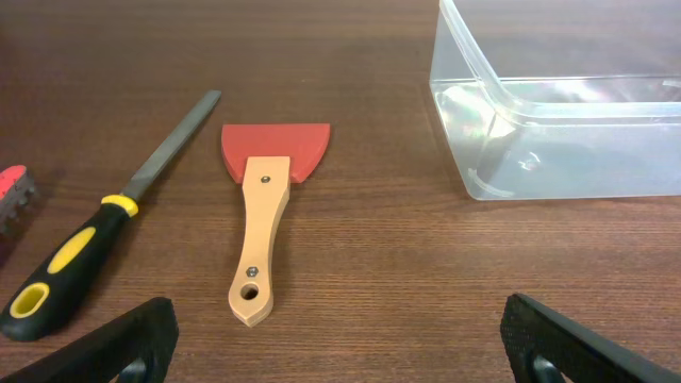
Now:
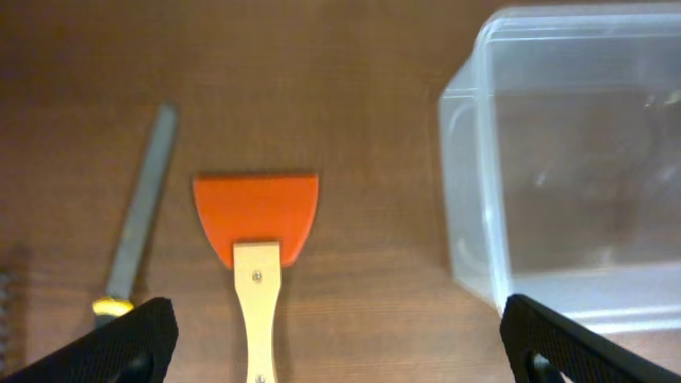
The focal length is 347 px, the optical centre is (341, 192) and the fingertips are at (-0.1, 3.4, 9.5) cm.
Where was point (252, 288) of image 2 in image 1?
[259, 187]
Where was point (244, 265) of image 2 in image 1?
[254, 170]
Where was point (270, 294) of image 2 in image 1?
[276, 193]
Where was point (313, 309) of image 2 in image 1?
[319, 222]
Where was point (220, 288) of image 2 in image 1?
[228, 204]
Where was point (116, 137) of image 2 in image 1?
[170, 108]
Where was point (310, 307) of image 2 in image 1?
[316, 221]
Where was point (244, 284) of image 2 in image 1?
[251, 184]
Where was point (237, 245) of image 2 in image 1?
[251, 157]
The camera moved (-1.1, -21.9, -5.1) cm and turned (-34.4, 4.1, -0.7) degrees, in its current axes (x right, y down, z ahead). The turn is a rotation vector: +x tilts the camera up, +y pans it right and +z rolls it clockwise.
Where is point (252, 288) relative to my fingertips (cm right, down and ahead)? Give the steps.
Same point in image 1: (259, 187)
Lens distortion: small
With the camera's turn undone = (259, 187) rotated by (34.4, -4.1, 0.7) degrees = (211, -58)
Parallax in y = -58 - 288 = -346 px
Pixels from centre = -58 - 192 = -250 px
Depth = (focal length × move down - pixels from centre × move ahead) / parallax = (347 × (-21.9) - (-250) × (-5.1)) / (-346) = (-7599.3 - 1275) / (-346) = -8874.3 / (-346) = 25.6 cm
Right of the camera = (x - centre x) × depth / focal length = (252 - 341) × 25.6 / 347 = -6.6 cm
Down from the camera = (y - centre y) × depth / focal length = (288 - 192) × 25.6 / 347 = 7.1 cm
From the fingertips = (right, down, depth) - fingertips = (-6.6, 7.1, 25.6) - (-0.1, 3.4, 9.5) = (-6.5, 3.7, 16.1) cm
Between the fingers? no
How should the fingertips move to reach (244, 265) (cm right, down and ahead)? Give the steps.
Same point in image 1: (254, 170)
Lens distortion: small
With the camera's turn undone = (254, 170) rotated by (34.4, -4.1, 0.7) degrees = (200, -85)
Parallax in y = -85 - 265 = -350 px
Pixels from centre = -85 - 192 = -277 px
Depth = (focal length × move down - pixels from centre × move ahead) / parallax = (347 × (-21.9) - (-277) × (-5.1)) / (-350) = (-7599.3 - 1412.7) / (-350) = -9012 / (-350) = 25.7 cm
Right of the camera = (x - centre x) × depth / focal length = (244 - 341) × 25.7 / 347 = -7.2 cm
Down from the camera = (y - centre y) × depth / focal length = (265 - 192) × 25.7 / 347 = 5.4 cm
From the fingertips = (right, down, depth) - fingertips = (-7.2, 5.4, 25.7) - (-0.1, 3.4, 9.5) = (-7.1, 2.0, 16.2) cm
Between the fingers? no
